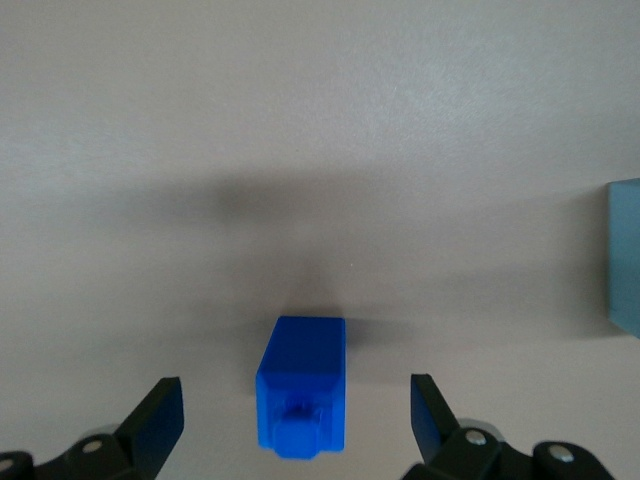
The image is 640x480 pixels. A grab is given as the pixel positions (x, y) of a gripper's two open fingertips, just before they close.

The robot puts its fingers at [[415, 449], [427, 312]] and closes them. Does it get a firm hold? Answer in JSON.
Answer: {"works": false, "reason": "misses"}

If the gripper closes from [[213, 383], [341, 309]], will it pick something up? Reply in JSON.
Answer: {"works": false, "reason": "slips"}

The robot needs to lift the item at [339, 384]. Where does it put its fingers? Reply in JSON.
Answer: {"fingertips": [[242, 388], [365, 391]]}

